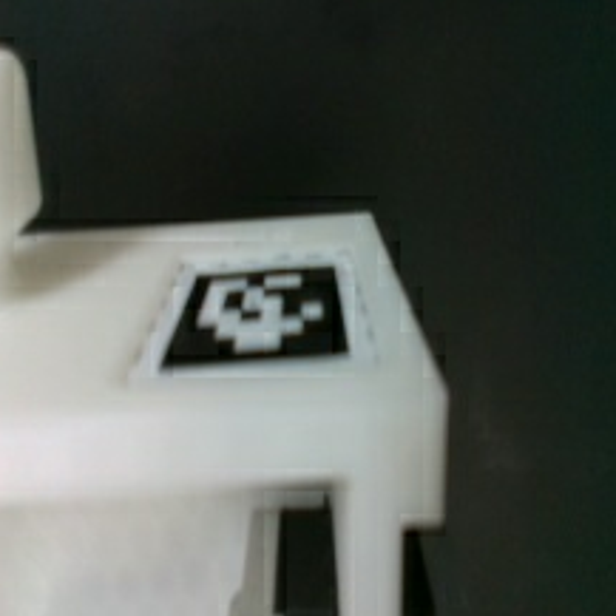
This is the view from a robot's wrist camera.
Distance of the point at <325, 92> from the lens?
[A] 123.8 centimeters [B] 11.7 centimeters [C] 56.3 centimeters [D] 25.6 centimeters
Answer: [B] 11.7 centimeters
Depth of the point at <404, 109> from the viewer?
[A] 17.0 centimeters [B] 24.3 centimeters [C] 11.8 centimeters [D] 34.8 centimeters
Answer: [C] 11.8 centimeters
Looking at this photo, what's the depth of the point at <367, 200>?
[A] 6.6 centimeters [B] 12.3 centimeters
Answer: [B] 12.3 centimeters
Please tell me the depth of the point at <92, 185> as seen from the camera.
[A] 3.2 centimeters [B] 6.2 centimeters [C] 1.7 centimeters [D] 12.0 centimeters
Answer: [D] 12.0 centimeters
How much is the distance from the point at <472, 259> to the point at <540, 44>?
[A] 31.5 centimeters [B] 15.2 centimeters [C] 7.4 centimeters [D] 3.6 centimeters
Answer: [D] 3.6 centimeters
